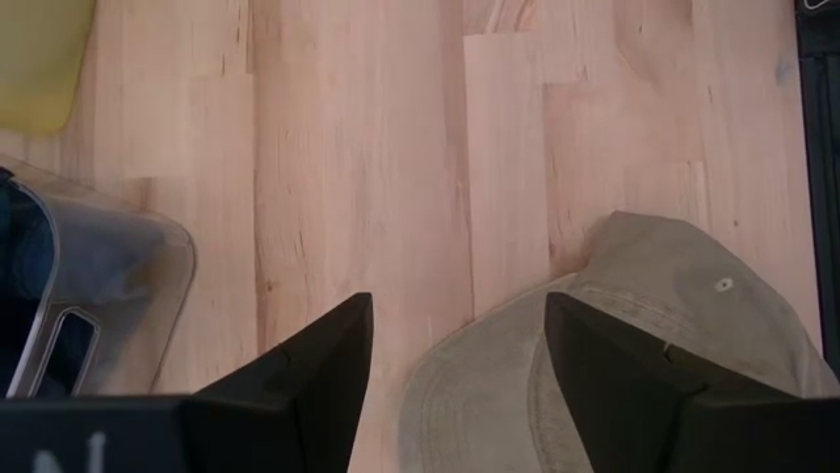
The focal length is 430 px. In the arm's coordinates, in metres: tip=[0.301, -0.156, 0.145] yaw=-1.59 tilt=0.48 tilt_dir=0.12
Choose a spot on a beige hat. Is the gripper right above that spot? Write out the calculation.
Beige hat: pixel (486, 419)
Going straight down, the gripper lands at: (460, 302)
Error right in the picture ≈ 0.012 m
Error up in the picture ≈ -0.060 m
Picture right, in the arm's axes = (cos(yaw), sin(yaw)) = (cos(-1.59), sin(-1.59)) = (-0.019, -1.000)
Picture up, in the arm's axes = (-sin(yaw), cos(yaw)) = (1.000, -0.019)
Move = error right × picture right + error up × picture up = 0.012 × (-0.019, -1.000) + (-0.060) × (1.000, -0.019) = (-0.060, -0.011) m
Target = tip + move = (0.301, -0.156) + (-0.060, -0.011) = (0.241, -0.167) m
Distance to move = √((-0.060)² + (-0.011)²) = 0.061 m
Lined up (within 0.02 m)? 0.061 ≥ 0.02, so no
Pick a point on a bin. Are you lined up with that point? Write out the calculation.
Bin: pixel (97, 258)
Going straight down, the gripper lands at: (460, 302)
Error right in the picture ≈ -0.172 m
Error up in the picture ≈ 0.024 m
Picture right, in the arm's axes = (cos(yaw), sin(yaw)) = (cos(-1.59), sin(-1.59)) = (-0.019, -1.000)
Picture up, in the arm's axes = (-sin(yaw), cos(yaw)) = (1.000, -0.019)
Move = error right × picture right + error up × picture up = -0.172 × (-0.019, -1.000) + 0.024 × (1.000, -0.019) = (0.027, 0.172) m
Target = tip + move = (0.301, -0.156) + (0.027, 0.172) = (0.328, 0.016) m
Distance to move = √(0.027² + 0.172²) = 0.174 m
Lined up (within 0.02 m)? 0.174 ≥ 0.02, so no
